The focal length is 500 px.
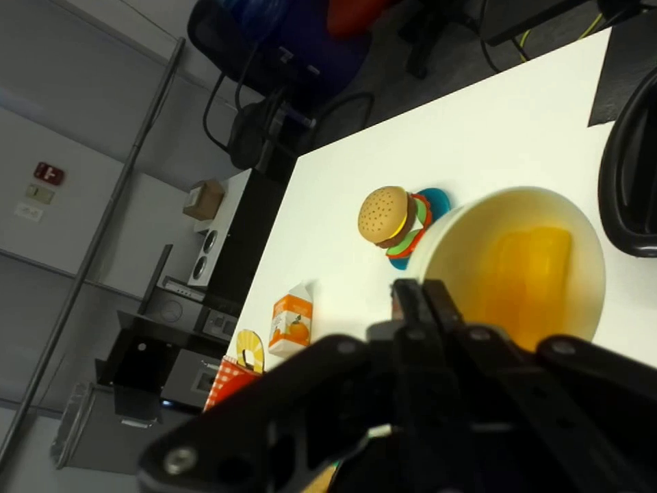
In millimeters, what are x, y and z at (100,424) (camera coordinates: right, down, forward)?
(-1029, 807, 2261)

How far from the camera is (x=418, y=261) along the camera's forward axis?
0.19m

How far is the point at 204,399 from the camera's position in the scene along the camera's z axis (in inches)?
96.56

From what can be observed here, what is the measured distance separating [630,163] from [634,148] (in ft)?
0.04

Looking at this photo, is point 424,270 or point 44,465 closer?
point 424,270

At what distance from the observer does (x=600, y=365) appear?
114 millimetres

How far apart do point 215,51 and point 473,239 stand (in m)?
2.61

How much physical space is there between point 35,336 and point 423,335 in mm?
2777

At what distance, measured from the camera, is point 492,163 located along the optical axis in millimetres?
512

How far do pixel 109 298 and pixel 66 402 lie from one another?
0.55 metres

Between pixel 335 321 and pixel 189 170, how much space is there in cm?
244.3

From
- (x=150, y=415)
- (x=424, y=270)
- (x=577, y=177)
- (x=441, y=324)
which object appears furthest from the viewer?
(x=150, y=415)

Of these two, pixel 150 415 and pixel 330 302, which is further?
pixel 150 415

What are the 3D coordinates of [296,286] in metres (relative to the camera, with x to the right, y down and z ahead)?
(-0.045, 0.056, 0.704)

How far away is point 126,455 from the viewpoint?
91.55 inches

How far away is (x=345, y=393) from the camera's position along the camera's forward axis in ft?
0.39

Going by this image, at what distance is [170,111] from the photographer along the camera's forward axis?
2.83 metres

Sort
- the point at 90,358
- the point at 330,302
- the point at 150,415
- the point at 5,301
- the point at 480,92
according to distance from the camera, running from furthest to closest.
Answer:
the point at 90,358 → the point at 5,301 → the point at 150,415 → the point at 330,302 → the point at 480,92

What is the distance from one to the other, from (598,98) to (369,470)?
450 mm

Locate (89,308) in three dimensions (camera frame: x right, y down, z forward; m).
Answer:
(-1.230, 0.319, 2.574)

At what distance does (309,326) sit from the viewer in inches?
26.44

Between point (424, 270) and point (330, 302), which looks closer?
point (424, 270)

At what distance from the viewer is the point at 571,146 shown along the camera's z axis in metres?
0.44
